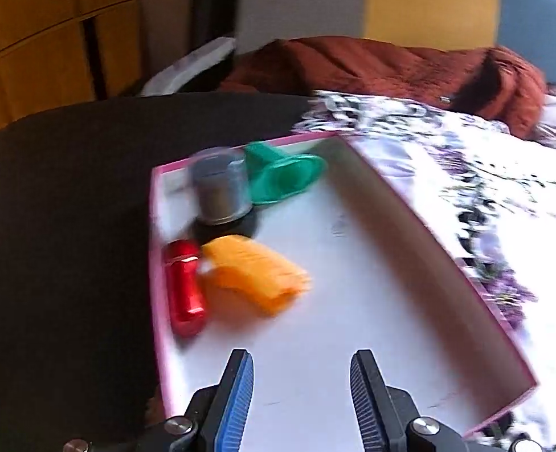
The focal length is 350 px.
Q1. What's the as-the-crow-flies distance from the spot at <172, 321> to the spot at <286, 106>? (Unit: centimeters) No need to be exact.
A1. 37cm

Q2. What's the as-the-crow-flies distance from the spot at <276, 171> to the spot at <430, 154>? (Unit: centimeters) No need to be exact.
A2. 20cm

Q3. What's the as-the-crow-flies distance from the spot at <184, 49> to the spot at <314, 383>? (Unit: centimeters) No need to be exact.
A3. 144cm

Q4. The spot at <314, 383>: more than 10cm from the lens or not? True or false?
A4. true

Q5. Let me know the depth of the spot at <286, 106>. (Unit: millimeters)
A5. 480mm

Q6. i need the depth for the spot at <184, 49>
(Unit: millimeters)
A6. 1290mm

